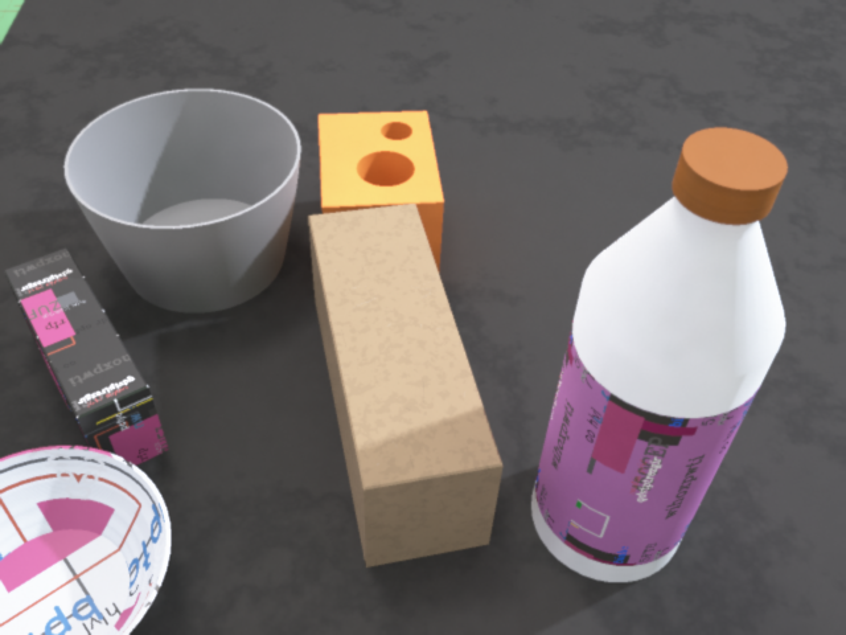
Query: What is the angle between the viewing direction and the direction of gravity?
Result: approx. 43 degrees
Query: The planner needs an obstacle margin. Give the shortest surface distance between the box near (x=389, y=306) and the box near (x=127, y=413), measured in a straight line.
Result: approx. 8 centimetres
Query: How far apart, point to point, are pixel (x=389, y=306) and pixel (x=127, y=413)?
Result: approx. 12 centimetres
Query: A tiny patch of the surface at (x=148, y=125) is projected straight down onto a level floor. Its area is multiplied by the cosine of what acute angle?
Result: approx. 80 degrees
